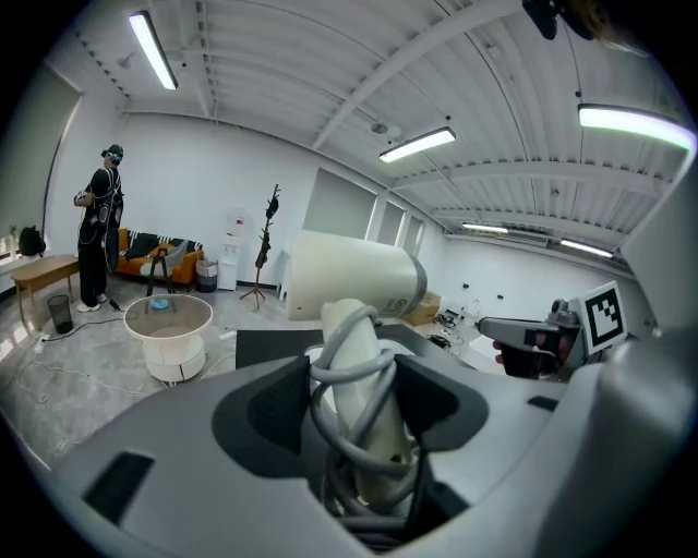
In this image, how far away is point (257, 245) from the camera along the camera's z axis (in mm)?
2513

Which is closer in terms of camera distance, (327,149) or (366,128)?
(366,128)

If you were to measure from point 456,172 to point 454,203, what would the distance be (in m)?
1.520

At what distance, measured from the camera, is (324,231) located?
3126 mm

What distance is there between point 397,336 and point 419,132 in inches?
95.48

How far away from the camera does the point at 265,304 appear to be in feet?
7.240

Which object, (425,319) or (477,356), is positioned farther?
(425,319)

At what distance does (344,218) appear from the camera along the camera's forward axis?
3.274m

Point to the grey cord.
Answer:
(354, 375)

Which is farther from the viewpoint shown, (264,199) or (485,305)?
(485,305)

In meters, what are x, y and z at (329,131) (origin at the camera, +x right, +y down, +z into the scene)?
(-0.273, -2.061, 1.836)

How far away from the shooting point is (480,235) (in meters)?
4.135

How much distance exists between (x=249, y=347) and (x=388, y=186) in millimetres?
3783

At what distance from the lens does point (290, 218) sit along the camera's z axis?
2.677m

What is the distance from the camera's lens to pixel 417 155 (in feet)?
7.024

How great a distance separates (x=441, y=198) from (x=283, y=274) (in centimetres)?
378.7

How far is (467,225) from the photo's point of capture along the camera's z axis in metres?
3.556

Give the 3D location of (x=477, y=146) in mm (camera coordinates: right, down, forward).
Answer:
(1605, -1667, 1419)
